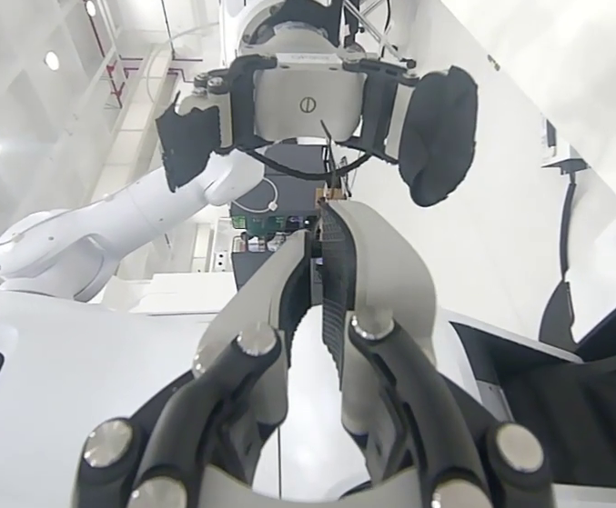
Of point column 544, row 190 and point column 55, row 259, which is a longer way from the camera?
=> point column 544, row 190
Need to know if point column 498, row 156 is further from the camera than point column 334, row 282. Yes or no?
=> Yes
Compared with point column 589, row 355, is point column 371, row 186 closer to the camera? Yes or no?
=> No
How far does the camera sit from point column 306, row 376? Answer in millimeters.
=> 415
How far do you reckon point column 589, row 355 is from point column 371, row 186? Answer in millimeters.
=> 3046
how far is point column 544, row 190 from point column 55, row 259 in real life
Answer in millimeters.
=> 1446
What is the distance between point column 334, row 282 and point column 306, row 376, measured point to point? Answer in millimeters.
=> 324
